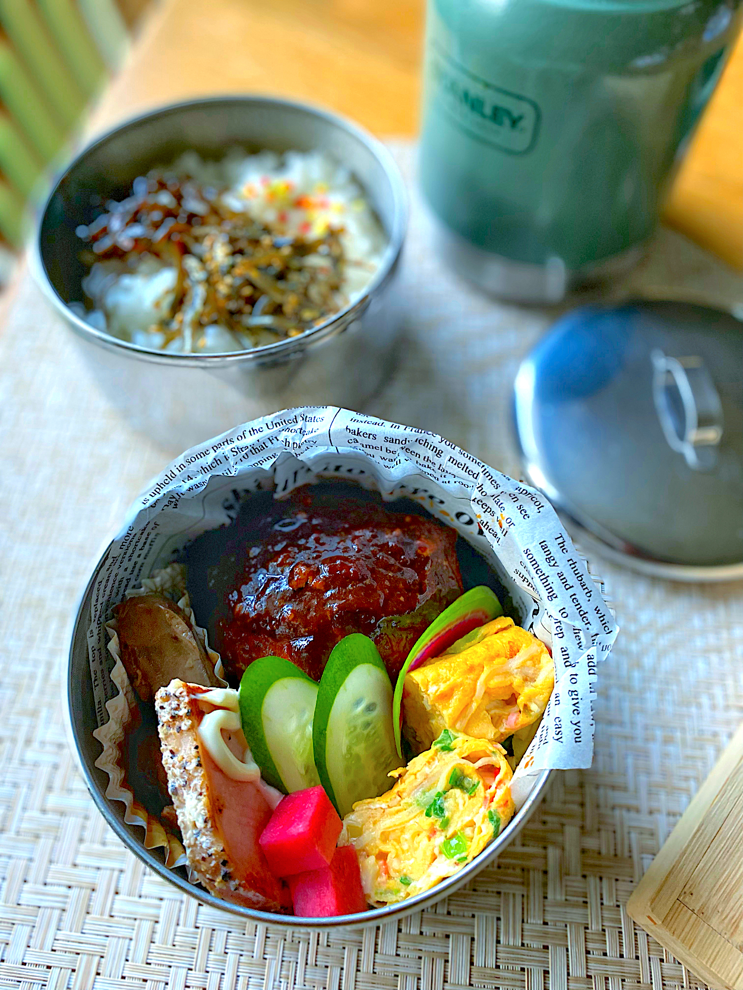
Tell me how far into the scene the newspaper print paper liner located at (389, 473) sits, measured from the camera. (in m) Number only.
=> 0.316
Guess how far the paper cupcake liner located at (132, 715) is from the lens. (in m) Number only.
=> 0.316
What's the straight distance from the round stainless steel bento box located at (177, 875) over to the slice of ham located at (215, 809)? (in m) Number only.
=> 0.017
Estimate how far from the lens the round stainless steel bento box located at (177, 875) is. (in m) Number only.
=> 0.280
If I'm looking through this camera, how far away is the sliced cucumber located at (354, 724)? (in m) Number only.
=> 0.302
